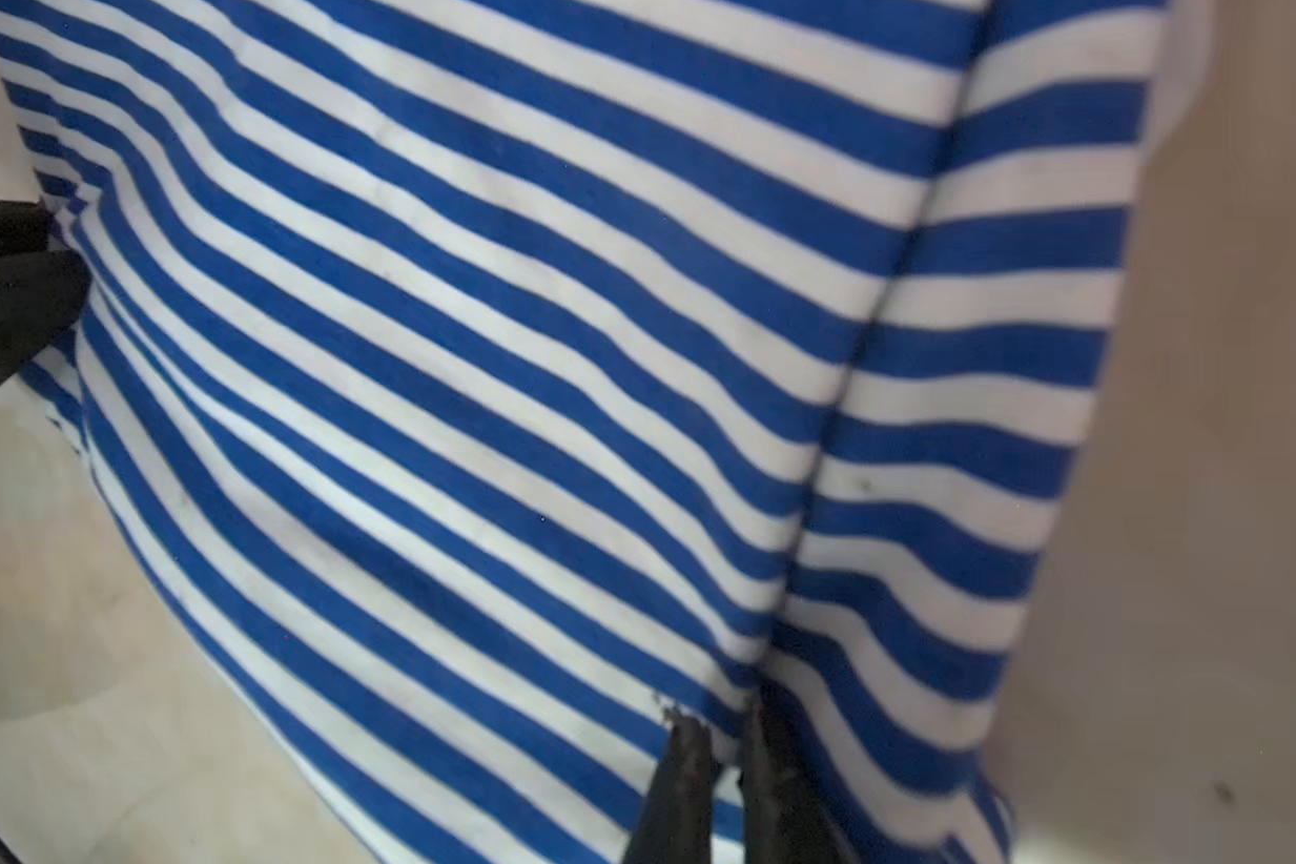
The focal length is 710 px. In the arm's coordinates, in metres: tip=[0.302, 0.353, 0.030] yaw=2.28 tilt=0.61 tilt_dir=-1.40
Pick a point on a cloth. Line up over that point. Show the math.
Cloth: pixel (579, 102)
Spot straight below the gripper: (741, 726)
Error right in the picture ≈ -0.019 m
Error up in the picture ≈ 0.079 m
Picture right, in the arm's axes = (cos(yaw), sin(yaw)) = (cos(2.28), sin(2.28)) = (-0.651, 0.759)
Picture up, in the arm's axes = (-sin(yaw), cos(yaw)) = (-0.759, -0.651)
Move = error right × picture right + error up × picture up = -0.019 × (-0.651, 0.759) + 0.079 × (-0.759, -0.651) = (-0.048, -0.066) m
New position = tip + move = (0.302, 0.353) + (-0.048, -0.066) = (0.254, 0.287) m
Distance to move = √((-0.048)² + (-0.066)²) = 0.082 m
Lined up before the move (within 0.02 m)? 0.082 ≥ 0.02, so no
